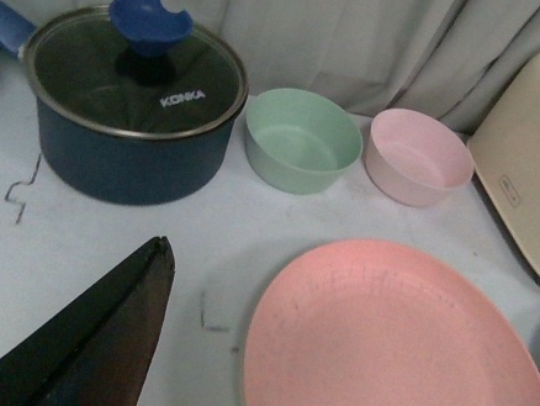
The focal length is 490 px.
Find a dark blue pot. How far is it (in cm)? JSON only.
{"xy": [128, 156], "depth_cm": 35.2}
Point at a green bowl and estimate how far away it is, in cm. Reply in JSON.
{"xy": [301, 140], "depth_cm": 52.7}
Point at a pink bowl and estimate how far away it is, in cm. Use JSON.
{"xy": [418, 156], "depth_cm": 56.7}
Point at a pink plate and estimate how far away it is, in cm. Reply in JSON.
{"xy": [400, 341], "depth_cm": 38.2}
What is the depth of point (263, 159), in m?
0.448
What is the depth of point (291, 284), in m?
0.370
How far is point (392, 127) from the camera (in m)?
0.557
